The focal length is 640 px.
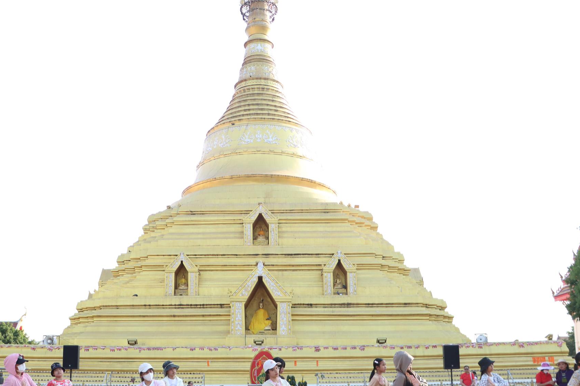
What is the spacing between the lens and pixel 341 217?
108ft

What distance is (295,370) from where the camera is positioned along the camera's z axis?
83.7 feet

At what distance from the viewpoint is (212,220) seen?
3260 centimetres

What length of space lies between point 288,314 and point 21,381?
19.2m

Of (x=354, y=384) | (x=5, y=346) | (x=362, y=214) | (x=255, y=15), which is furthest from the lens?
(x=255, y=15)

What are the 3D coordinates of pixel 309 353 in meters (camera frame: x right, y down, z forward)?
(0.78, 6.43, 25.75)

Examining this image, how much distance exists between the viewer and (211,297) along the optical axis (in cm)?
2864

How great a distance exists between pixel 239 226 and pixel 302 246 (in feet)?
11.7

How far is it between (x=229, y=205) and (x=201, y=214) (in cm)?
148

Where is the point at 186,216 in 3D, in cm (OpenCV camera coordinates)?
(-535, 123, 3314)

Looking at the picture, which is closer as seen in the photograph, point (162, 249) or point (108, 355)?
point (108, 355)

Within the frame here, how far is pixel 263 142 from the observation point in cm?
3695

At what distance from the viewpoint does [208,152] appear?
38.6 metres

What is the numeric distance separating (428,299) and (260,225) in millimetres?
8863

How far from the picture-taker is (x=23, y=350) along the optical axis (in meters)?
26.0

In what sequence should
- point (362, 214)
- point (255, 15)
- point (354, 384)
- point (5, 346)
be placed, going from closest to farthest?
point (354, 384)
point (5, 346)
point (362, 214)
point (255, 15)

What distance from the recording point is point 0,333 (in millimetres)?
50905

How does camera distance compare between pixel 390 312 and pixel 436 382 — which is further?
pixel 390 312

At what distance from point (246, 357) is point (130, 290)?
294 inches

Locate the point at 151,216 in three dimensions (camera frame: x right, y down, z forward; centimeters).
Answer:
(-763, 127, 3513)

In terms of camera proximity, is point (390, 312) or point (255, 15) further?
point (255, 15)

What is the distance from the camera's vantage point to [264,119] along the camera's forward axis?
124ft

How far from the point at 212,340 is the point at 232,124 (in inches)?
590
